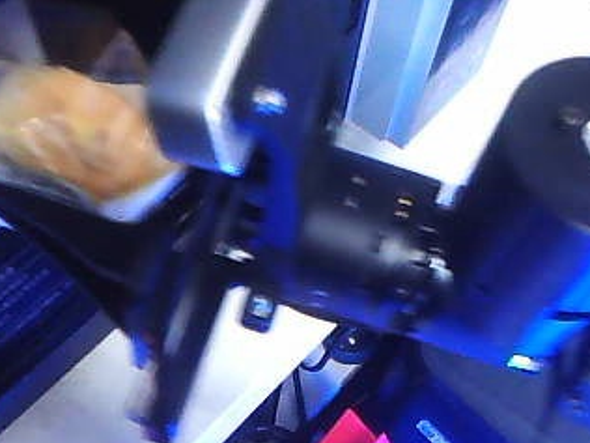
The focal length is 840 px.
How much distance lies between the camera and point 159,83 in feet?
0.690

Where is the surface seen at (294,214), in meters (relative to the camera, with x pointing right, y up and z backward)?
(0.000, 0.002, -0.258)

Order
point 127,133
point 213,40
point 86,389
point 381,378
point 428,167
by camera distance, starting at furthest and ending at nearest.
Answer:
1. point 381,378
2. point 428,167
3. point 86,389
4. point 127,133
5. point 213,40

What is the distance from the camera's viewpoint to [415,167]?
471 mm

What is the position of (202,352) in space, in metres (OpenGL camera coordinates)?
(-0.030, -0.042, -0.273)

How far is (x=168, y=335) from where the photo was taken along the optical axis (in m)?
0.253

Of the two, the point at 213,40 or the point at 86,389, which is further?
the point at 86,389

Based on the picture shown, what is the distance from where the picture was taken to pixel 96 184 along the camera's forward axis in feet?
0.867

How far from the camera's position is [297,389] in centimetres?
81.9

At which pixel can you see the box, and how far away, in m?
(53, 133), 0.260 m

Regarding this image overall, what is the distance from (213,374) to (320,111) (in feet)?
0.625

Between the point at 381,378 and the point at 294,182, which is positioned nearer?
the point at 294,182

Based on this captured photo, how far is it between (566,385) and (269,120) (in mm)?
140

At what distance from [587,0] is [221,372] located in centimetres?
35.2

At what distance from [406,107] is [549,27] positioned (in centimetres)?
17.1

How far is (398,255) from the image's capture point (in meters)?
0.270

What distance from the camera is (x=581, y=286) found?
23.1 centimetres

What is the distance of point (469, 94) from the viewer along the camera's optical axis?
1.651 ft
